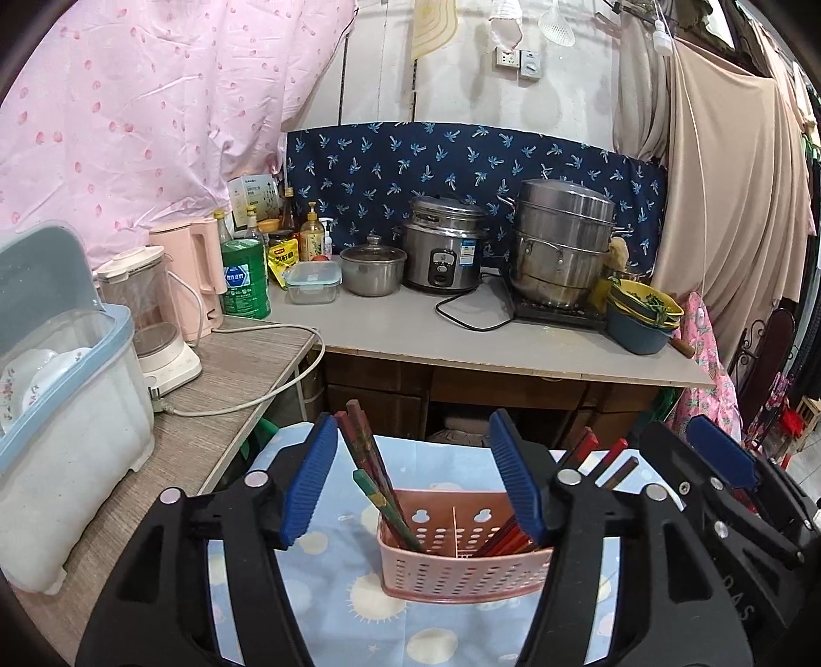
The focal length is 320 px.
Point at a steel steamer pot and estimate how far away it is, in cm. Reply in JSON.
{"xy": [563, 226], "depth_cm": 67.2}
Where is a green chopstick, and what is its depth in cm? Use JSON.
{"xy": [363, 480], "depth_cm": 18.2}
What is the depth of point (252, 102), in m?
0.678
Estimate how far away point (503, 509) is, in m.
0.249
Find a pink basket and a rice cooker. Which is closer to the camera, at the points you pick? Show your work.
Pink basket: at (434, 575), depth ≈ 20.8 cm
Rice cooker: at (443, 235), depth ≈ 81.2 cm
Comparison: 20.8 < 81.2
Closer to the camera: pink basket
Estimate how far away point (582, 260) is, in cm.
69.9
